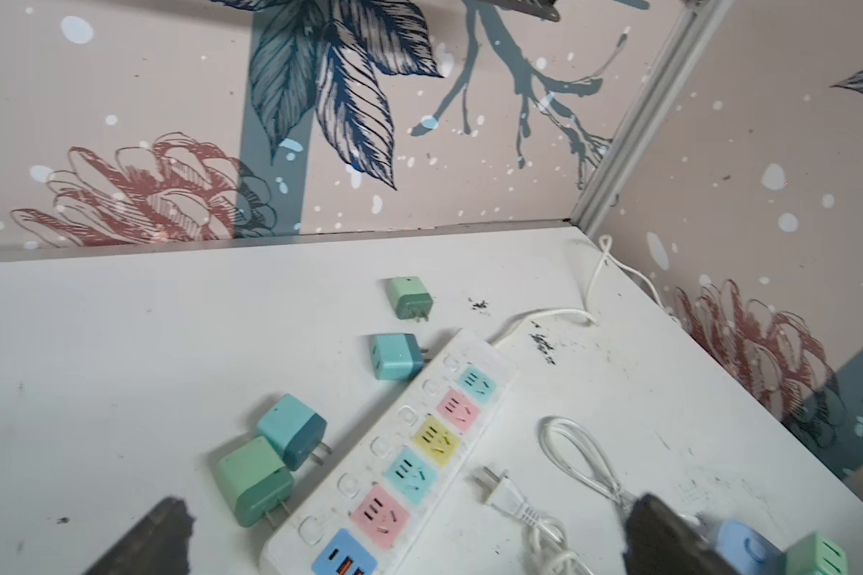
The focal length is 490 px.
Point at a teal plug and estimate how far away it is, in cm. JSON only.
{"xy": [290, 426], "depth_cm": 39.6}
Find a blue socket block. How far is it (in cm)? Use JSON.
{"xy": [344, 564], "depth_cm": 33.1}
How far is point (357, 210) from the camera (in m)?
0.700
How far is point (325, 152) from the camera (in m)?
0.623
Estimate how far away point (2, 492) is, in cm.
32.7
